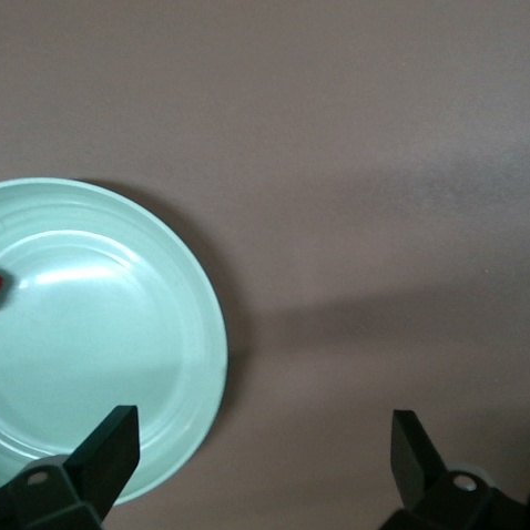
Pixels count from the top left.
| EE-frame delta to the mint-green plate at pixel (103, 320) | Left 11 cm, up 2 cm and forward 10 cm. |
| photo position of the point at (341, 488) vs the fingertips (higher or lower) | Lower. |
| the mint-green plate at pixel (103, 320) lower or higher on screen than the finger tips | Higher. |
